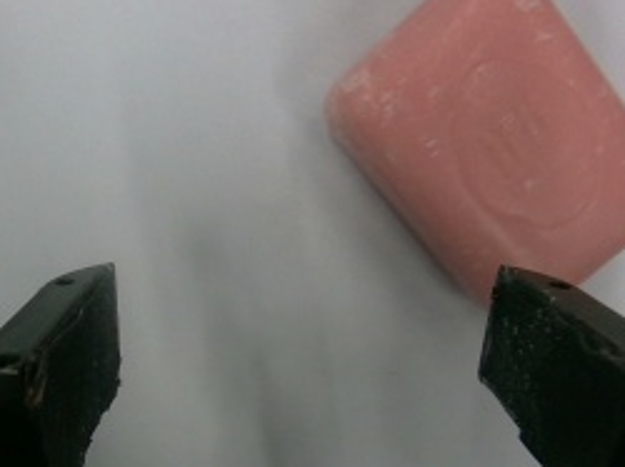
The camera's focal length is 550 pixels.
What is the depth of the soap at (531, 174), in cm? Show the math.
True span ≈ 7.8 cm
Edges: (403, 20), (604, 263)
Span in pixels = √((604 − 403)² + (263 − 20)²) = 315 px
Distance = focal length × true span / span in pixels = 550 × 7.8 / 315 = 13.6 cm
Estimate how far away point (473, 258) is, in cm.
13.5
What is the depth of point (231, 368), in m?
0.163
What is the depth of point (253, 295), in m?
0.160
